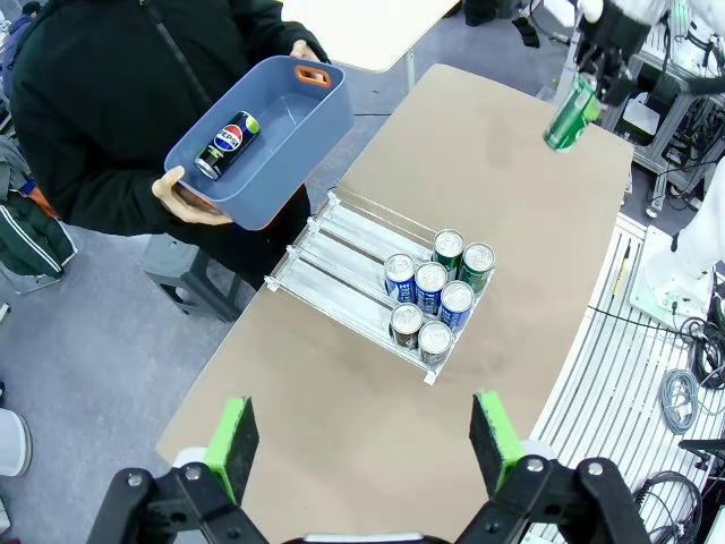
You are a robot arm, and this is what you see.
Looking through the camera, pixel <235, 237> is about 0.918 meters away.
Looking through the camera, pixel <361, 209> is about 0.861 meters away.
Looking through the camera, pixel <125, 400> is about 1.652 meters away.
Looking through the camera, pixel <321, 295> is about 0.792 meters away.
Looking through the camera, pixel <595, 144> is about 0.868 meters away.
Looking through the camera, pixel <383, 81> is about 2.281 meters away.
